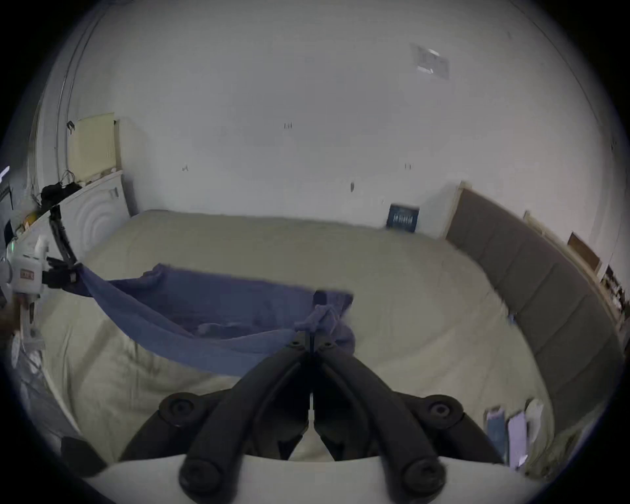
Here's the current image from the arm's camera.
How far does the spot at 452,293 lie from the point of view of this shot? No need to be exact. 48 centimetres
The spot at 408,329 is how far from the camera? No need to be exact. 39 centimetres
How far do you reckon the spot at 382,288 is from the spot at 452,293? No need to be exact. 24 centimetres
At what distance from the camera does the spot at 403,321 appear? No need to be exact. 41 centimetres
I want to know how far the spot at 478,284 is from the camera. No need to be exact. 49 centimetres
